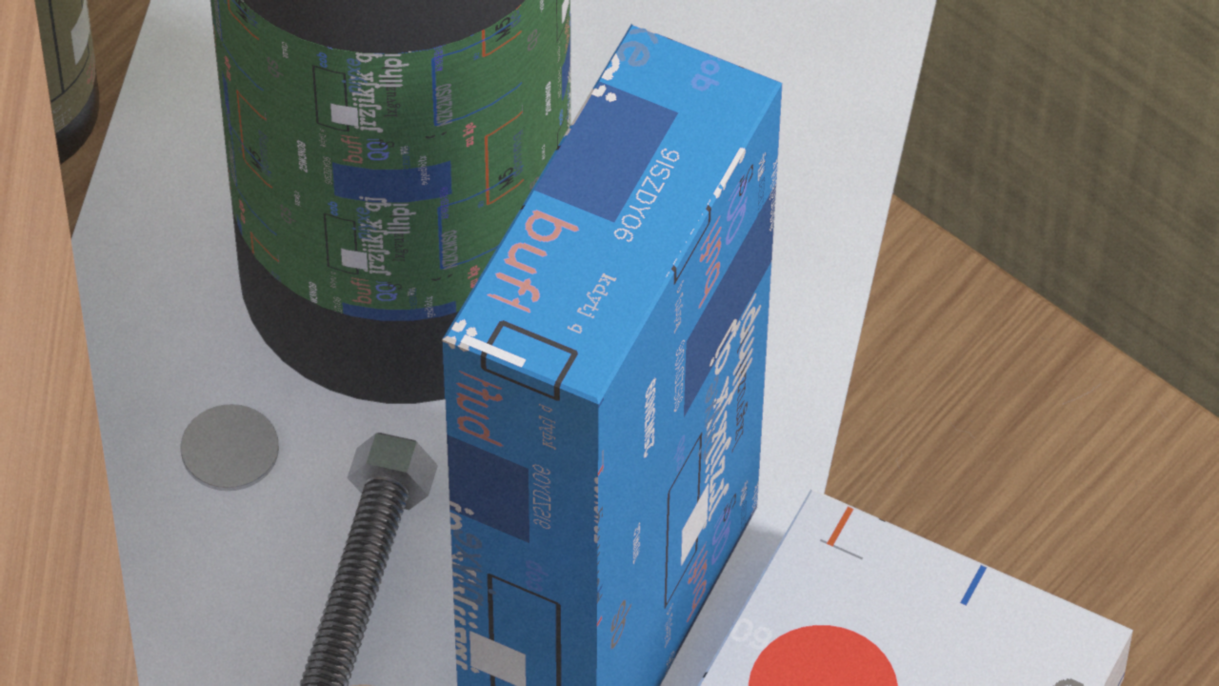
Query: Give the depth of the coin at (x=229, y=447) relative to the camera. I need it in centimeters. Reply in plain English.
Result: The camera is separated from the coin at (x=229, y=447) by 129.2 centimeters.
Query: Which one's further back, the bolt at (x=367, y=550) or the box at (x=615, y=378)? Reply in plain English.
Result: Comparing the bolt at (x=367, y=550) with the box at (x=615, y=378), the object at greater depth is the bolt.
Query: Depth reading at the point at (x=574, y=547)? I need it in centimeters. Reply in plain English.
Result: The z-distance from the camera to the point at (x=574, y=547) is 113.7 centimeters.
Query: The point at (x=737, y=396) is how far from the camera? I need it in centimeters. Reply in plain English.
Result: The point at (x=737, y=396) is at a depth of 121.1 centimeters.
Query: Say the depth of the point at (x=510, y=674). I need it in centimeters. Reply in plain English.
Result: Judging by eye, the point at (x=510, y=674) is 120.3 centimeters from the camera.
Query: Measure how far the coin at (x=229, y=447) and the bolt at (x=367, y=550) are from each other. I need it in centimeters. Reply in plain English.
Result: The segment joining the coin at (x=229, y=447) and the bolt at (x=367, y=550) has a length of 5.4 centimeters.
